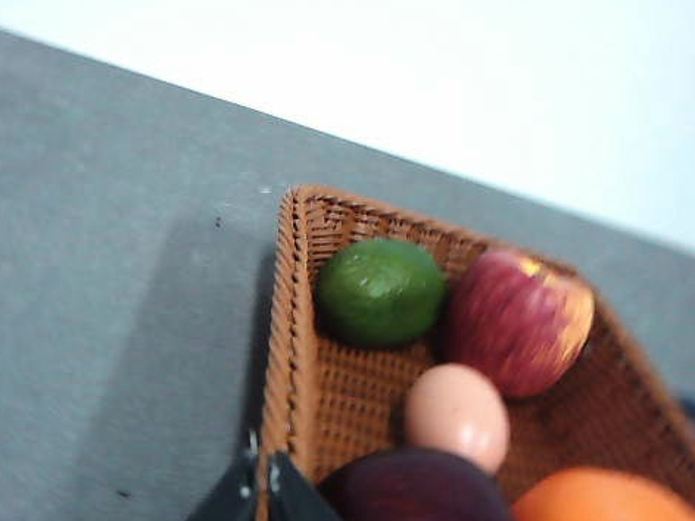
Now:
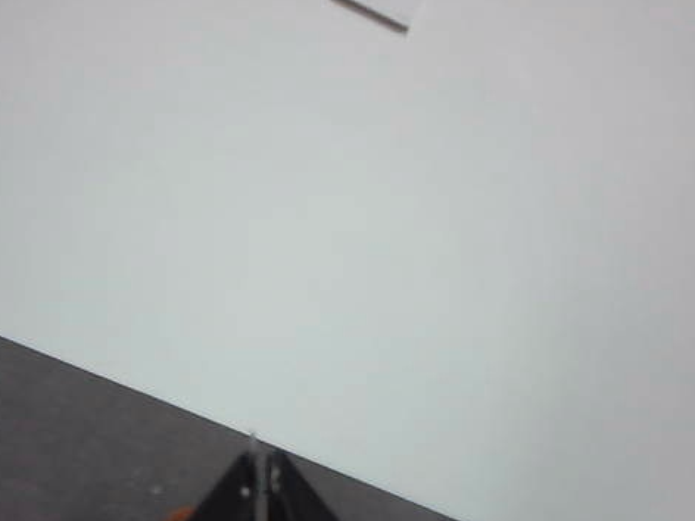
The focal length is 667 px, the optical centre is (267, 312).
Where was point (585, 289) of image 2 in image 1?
out of view
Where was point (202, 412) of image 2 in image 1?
[303, 121]
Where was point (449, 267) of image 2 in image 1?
out of view
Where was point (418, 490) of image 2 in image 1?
[546, 187]
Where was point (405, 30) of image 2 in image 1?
out of view
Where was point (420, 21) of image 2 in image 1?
out of view
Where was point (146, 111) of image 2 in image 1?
out of view
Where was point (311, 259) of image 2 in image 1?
out of view
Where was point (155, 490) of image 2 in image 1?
[264, 191]
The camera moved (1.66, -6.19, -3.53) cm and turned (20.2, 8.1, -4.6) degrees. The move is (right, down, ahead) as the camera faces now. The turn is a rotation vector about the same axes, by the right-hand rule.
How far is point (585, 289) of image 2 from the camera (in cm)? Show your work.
In image 1: out of view, so can't triangulate
Depth by eye ≈ 75.4 cm
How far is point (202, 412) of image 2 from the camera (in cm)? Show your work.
In image 1: (303, 121)
Lens distortion: small
Corrected for the turn = (303, 121) rotated by (-20.2, -8.1, 4.6) degrees = (213, 361)
Shift in y = 361 - 412 = -51 px
Pixels from centre = 361 - 312 = 49 px
Depth = (focal length * move down - pixels from centre * move ahead) / shift = (667 * (-6.19) - 49 * (-3.53)) / (-51) = (-4128.73 - (-172.97)) / (-51) = -3955.76 / (-51) = 77.6 cm
